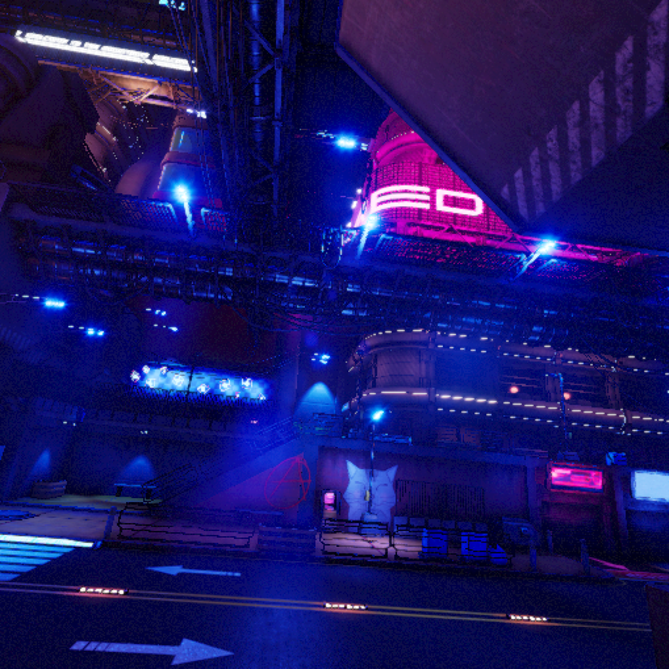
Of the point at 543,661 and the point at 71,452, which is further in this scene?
the point at 71,452

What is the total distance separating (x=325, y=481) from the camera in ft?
76.1

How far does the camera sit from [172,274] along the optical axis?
1998 centimetres

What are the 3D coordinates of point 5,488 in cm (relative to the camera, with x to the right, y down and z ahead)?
(-1626, 754, 2075)

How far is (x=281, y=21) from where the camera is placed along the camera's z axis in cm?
1045

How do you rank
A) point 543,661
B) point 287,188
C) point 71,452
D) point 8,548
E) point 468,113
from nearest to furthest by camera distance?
point 468,113
point 543,661
point 8,548
point 287,188
point 71,452

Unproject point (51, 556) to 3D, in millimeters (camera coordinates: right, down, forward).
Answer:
(-8924, 6963, 13389)

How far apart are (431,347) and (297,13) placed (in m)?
22.8

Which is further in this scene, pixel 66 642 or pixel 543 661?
pixel 543 661

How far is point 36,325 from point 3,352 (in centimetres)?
188

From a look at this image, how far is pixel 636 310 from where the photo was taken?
2225 centimetres

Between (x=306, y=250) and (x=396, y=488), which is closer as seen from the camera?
(x=306, y=250)

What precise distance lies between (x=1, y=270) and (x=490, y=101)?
20367 millimetres

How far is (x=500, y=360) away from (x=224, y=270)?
2313 centimetres

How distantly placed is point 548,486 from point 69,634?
2384 cm

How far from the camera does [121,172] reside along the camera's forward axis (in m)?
52.7

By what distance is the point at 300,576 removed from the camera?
46.2 ft

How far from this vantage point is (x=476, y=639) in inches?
405

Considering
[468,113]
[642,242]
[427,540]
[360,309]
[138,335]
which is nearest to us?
[468,113]

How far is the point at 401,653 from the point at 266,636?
284 centimetres

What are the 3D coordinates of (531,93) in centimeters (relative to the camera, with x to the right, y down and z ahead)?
(264, -324, 555)

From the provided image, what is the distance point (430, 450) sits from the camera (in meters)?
24.2

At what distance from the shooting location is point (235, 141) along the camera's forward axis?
1116cm
